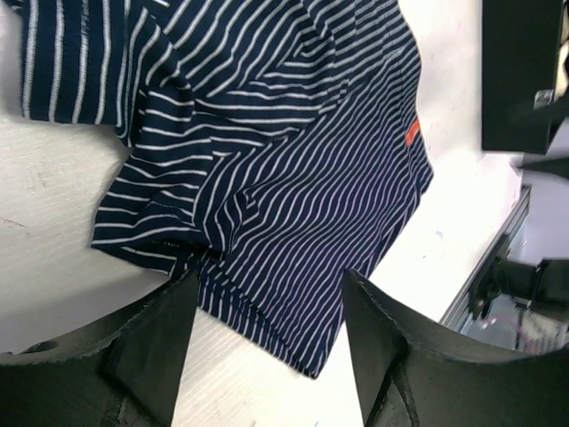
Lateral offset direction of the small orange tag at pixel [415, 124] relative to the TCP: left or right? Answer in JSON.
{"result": "right"}
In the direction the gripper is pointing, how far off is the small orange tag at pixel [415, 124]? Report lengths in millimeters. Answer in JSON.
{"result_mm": 184}
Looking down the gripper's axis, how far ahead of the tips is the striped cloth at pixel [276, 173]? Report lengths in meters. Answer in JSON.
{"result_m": 0.064}
